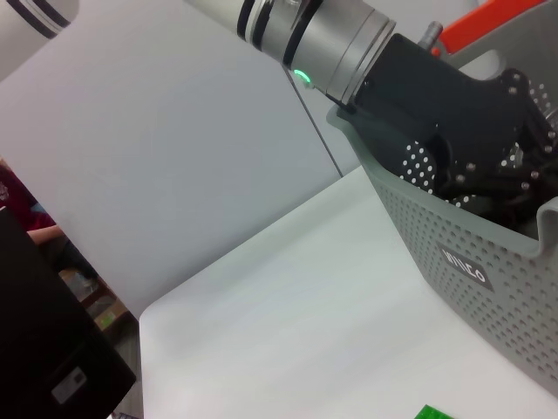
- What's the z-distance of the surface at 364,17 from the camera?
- 31.6 centimeters
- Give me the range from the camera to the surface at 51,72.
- 67.2 centimeters
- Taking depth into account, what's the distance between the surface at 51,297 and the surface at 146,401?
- 23.5 centimeters
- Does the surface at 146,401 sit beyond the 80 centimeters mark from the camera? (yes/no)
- No
